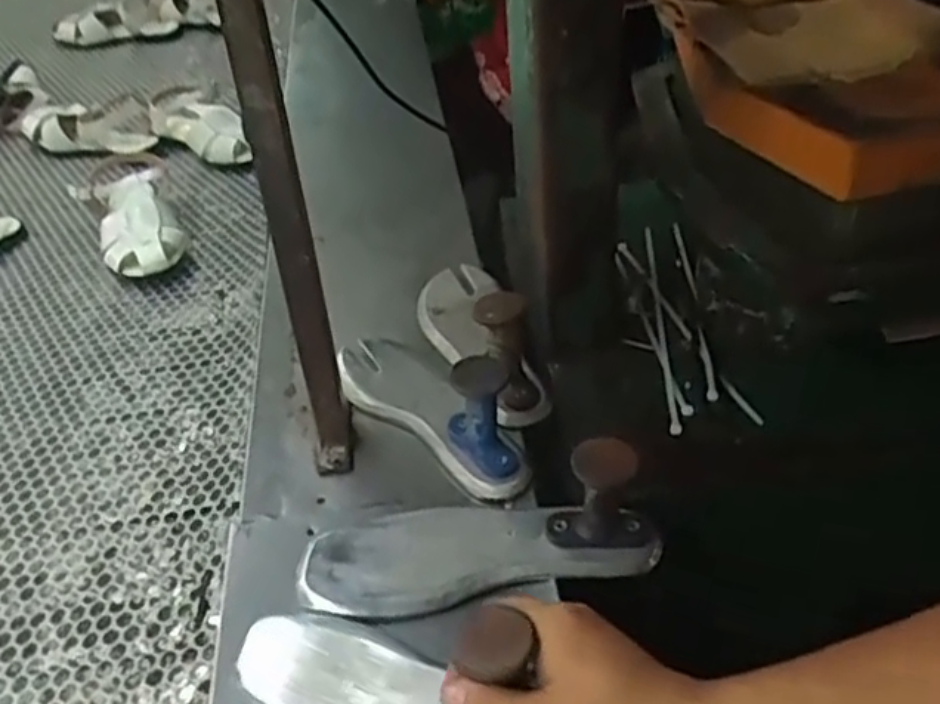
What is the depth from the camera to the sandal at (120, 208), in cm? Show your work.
Opposite edges: (104, 158), (163, 273)
Physical size across the view ≈ 16.0 cm
Size in pixels = √((163 - 104)² + (273 - 158)²) = 129 px
Focal length ≈ 870 px
Distance = focal length × physical size / size in pixels = 870 × 16.0 / 129 = 107.9 cm
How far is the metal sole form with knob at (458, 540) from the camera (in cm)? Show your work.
Opposite edges: (296, 590), (654, 523)
Physical size across the view ≈ 25.8 cm
Size in pixels = √((654 - 296)² + (590 - 523)²) = 364 px
Distance = focal length × physical size / size in pixels = 870 × 25.8 / 364 = 61.7 cm
